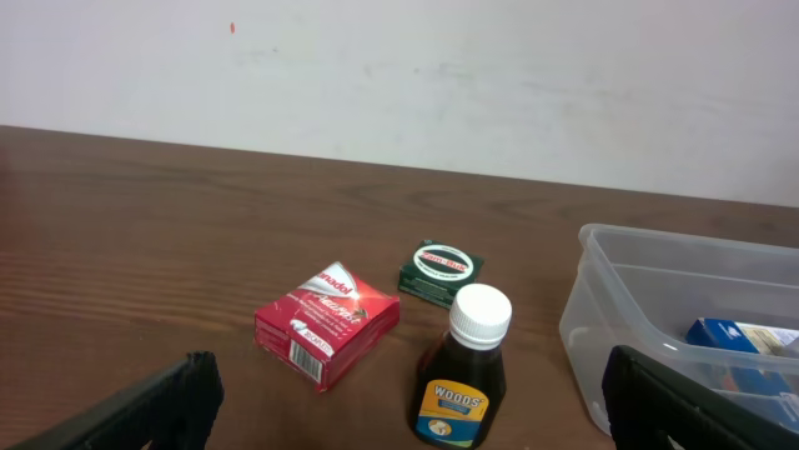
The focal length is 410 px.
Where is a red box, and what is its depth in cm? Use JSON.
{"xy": [320, 326], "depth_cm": 28.0}
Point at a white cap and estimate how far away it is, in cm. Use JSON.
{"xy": [481, 310], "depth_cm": 20.4}
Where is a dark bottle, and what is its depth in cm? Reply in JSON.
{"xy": [458, 393], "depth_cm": 22.2}
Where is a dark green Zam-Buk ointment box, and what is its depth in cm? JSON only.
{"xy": [442, 268], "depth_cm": 37.2}
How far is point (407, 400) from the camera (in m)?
0.280
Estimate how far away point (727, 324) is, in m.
0.333
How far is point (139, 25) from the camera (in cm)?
51.9
